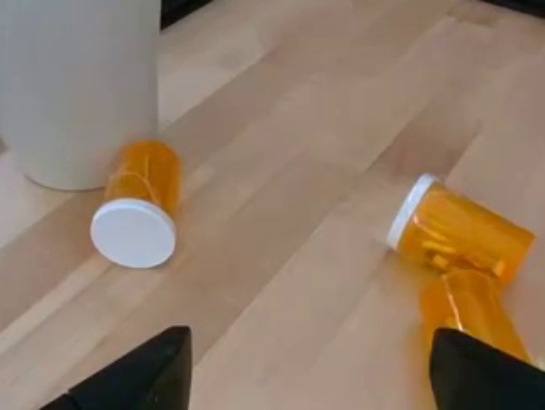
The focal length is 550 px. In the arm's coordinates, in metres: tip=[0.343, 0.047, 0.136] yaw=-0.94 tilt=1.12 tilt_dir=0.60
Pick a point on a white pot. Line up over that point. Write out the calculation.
White pot: at (46, 33)
Where the gripper would land: below the image
Error right in the image ~ -0.113 m
Error up in the image ~ 0.200 m
Image right, in the arm's axes = (cos(yaw), sin(yaw)) = (cos(-0.94), sin(-0.94)) = (0.590, -0.808)
Image up, in the arm's axes = (-sin(yaw), cos(yaw)) = (0.808, 0.590)
Move = error right * image right + error up * image up = -0.113 * (0.590, -0.808) + 0.200 * (0.808, 0.590) = (0.095, 0.209) m
Goal = tip + move = (0.343, 0.047) + (0.095, 0.209) = (0.438, 0.256) m
Distance to move = sqrt(0.095**2 + 0.209**2) = 0.230 m
Lined up to begin with (within 0.02 m)? 0.230 >= 0.02, so no
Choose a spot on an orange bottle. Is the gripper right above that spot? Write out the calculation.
Orange bottle: at (132, 227)
Where the gripper would land: below the image
Error right in the image ~ -0.072 m
Error up in the image ~ 0.155 m
Image right, in the arm's axes = (cos(yaw), sin(yaw)) = (cos(-0.94), sin(-0.94)) = (0.590, -0.808)
Image up, in the arm's axes = (-sin(yaw), cos(yaw)) = (0.808, 0.590)
Move = error right * image right + error up * image up = -0.072 * (0.590, -0.808) + 0.155 * (0.808, 0.590) = (0.083, 0.150) m
Goal = tip + move = (0.343, 0.047) + (0.083, 0.150) = (0.426, 0.197) m
Distance to move = sqrt(0.083**2 + 0.150**2) = 0.171 m
Lined up (within 0.02 m)? 0.171 >= 0.02, so no
